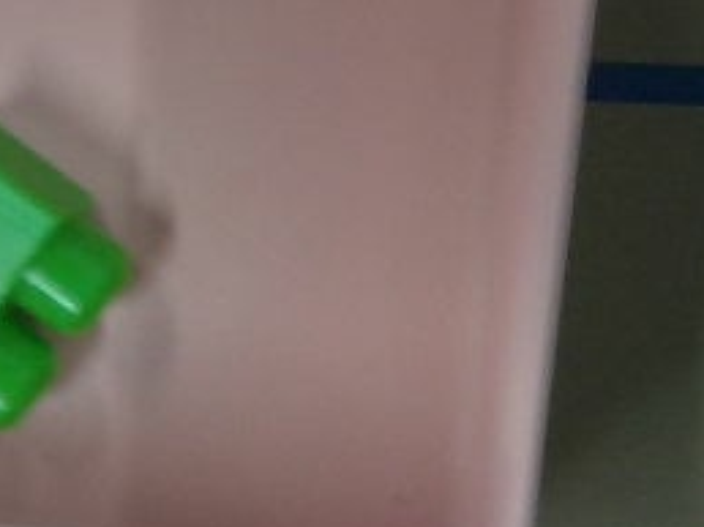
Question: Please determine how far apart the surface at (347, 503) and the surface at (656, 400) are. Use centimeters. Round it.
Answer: I get 8 cm.

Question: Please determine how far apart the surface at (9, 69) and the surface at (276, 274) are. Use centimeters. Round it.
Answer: I get 9 cm.

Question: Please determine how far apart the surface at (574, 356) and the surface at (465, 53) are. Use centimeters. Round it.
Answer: I get 8 cm.

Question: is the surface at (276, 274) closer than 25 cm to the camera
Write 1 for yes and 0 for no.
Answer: 0

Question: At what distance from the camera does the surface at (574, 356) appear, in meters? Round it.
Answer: Somewhere near 0.33 m.

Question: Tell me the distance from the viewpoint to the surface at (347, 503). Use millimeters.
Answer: About 343 mm from the camera.

